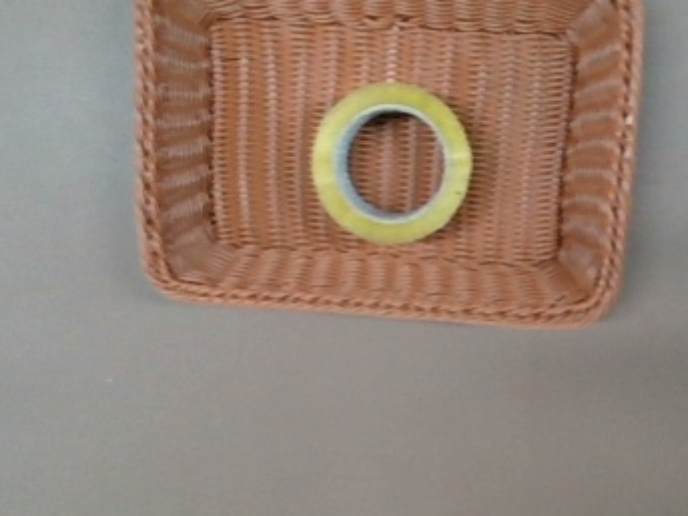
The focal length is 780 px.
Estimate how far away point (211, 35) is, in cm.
58.6
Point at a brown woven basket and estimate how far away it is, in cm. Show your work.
Position in the image: (253, 37)
Edge pixels: (139, 120), (632, 150)
Size in the image = sqrt((632 - 139)**2 + (150 - 120)**2) = 494 px
Actual size ~ 34.5 cm
Distance from the camera = focal length * actual size / size in the image = 780 * 34.5 / 494 = 54.5 cm
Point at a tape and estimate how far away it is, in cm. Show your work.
Position in the image: (374, 99)
Edge pixels: (392, 83), (392, 243)
Size in the image = 243 - 83 = 160 px
Actual size ~ 11.6 cm
Distance from the camera = focal length * actual size / size in the image = 780 * 11.6 / 160 = 56.5 cm
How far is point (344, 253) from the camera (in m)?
0.62
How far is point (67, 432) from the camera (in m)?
0.65
